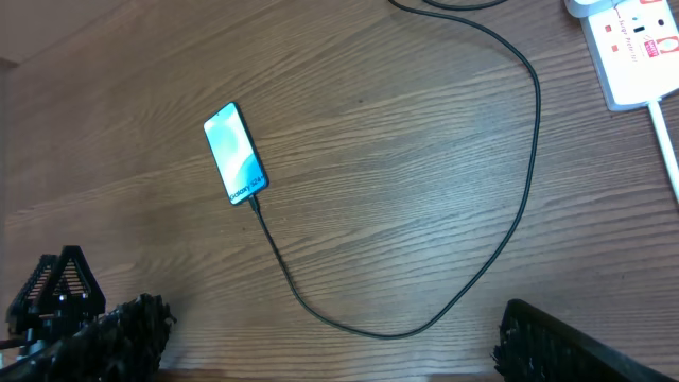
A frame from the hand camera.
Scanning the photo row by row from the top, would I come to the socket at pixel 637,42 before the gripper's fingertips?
yes
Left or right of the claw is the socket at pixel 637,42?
right
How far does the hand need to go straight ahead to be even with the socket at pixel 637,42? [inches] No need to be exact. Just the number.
12
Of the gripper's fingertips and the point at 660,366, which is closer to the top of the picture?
the gripper's fingertips
